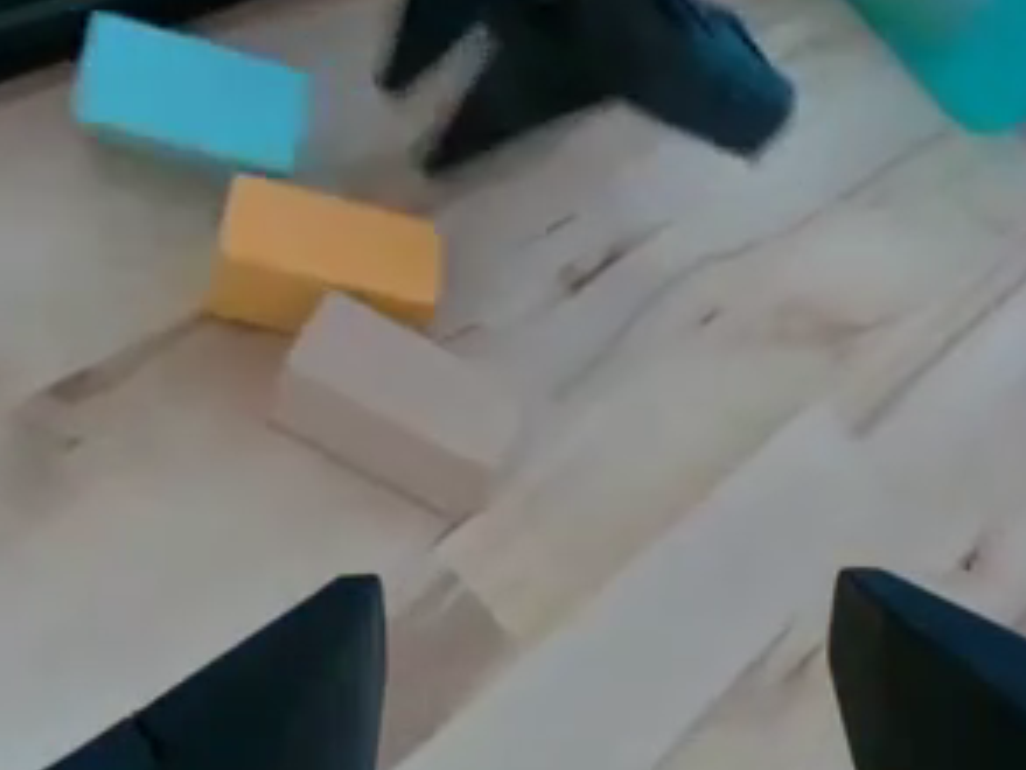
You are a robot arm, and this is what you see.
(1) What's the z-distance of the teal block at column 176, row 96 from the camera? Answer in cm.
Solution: 31.9 cm.
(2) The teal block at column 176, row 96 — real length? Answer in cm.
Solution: 6.4 cm.
